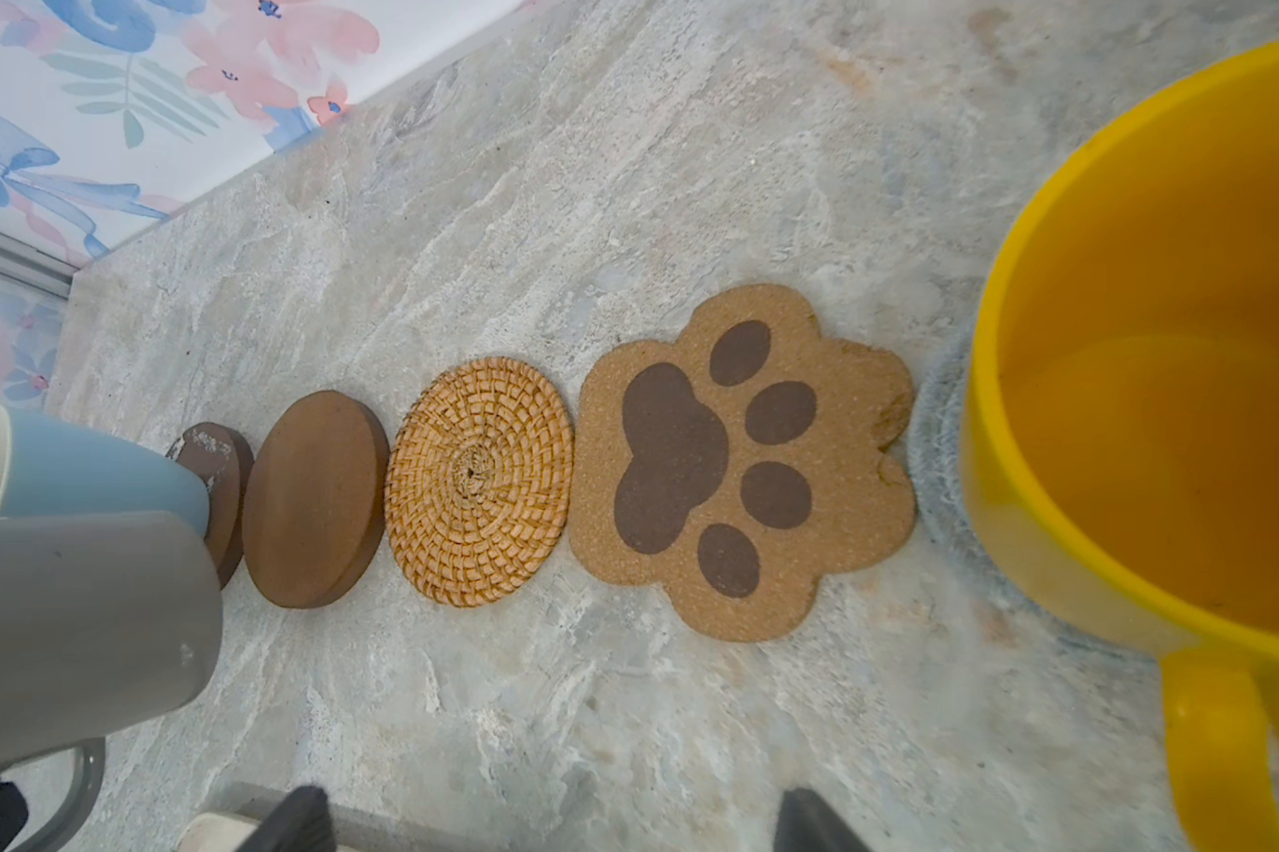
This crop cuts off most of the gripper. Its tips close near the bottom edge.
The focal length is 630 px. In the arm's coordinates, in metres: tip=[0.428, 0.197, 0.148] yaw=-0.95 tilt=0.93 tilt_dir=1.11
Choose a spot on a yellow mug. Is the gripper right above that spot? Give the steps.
Yellow mug: pixel (1256, 391)
Going straight down, the gripper lands at: (766, 748)
Offset right in the picture ≈ 0.128 m
Offset up in the picture ≈ 0.079 m
Picture right, in the arm's axes = (cos(yaw), sin(yaw)) = (cos(-0.95), sin(-0.95)) = (0.582, -0.813)
Picture up, in the arm's axes = (-sin(yaw), cos(yaw)) = (0.813, 0.582)
Move = offset right · picture right + offset up · picture up = 0.128 · (0.582, -0.813) + 0.079 · (0.813, 0.582) = (0.139, -0.058) m
Target = tip + move = (0.428, 0.197) + (0.139, -0.058) = (0.567, 0.139) m
Distance to move = √(0.139² + (-0.058)²) = 0.151 m
Lined up (within 0.02 m)? 0.151 ≥ 0.02, so no
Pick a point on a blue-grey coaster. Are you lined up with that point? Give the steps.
Blue-grey coaster: pixel (941, 467)
Going straight down, the gripper lands at: (766, 748)
Offset right in the picture ≈ 0.062 m
Offset up in the picture ≈ 0.074 m
Picture right, in the arm's axes = (cos(yaw), sin(yaw)) = (cos(-0.95), sin(-0.95)) = (0.582, -0.813)
Picture up, in the arm's axes = (-sin(yaw), cos(yaw)) = (0.813, 0.582)
Move = offset right · picture right + offset up · picture up = 0.062 · (0.582, -0.813) + 0.074 · (0.813, 0.582) = (0.096, -0.007) m
Target = tip + move = (0.428, 0.197) + (0.096, -0.007) = (0.524, 0.190) m
Distance to move = √(0.096² + (-0.007)²) = 0.096 m
Lined up (within 0.02 m)? 0.096 ≥ 0.02, so no
